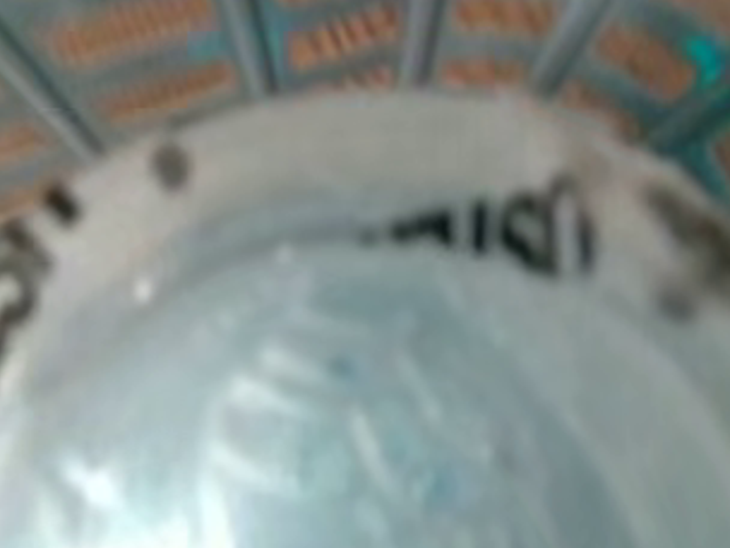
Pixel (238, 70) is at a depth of 0.138m.
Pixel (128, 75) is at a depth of 0.127m.
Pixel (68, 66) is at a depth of 0.118m.
